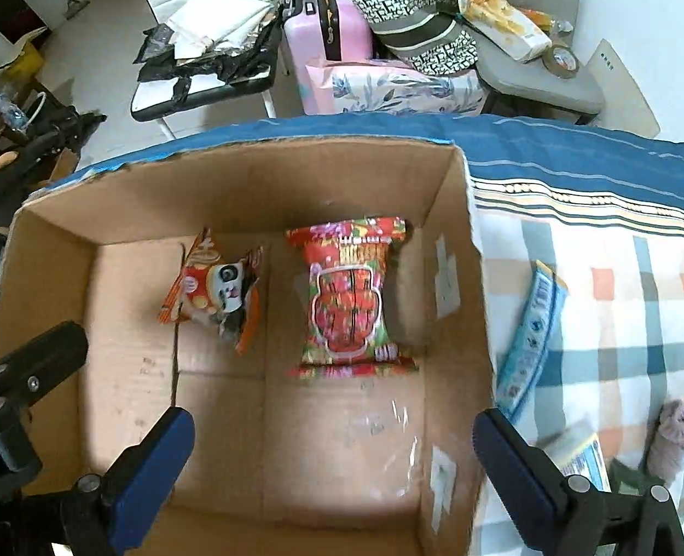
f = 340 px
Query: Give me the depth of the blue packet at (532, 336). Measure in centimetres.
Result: 21.8 centimeters
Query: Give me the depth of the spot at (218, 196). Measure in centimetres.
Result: 21.0 centimeters
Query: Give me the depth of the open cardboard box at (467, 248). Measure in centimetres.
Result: 15.8 centimeters
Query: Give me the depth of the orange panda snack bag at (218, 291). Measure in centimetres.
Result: 20.6 centimeters
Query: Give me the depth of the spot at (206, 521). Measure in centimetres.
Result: 19.0 centimeters
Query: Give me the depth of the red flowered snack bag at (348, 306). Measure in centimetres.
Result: 21.6 centimeters
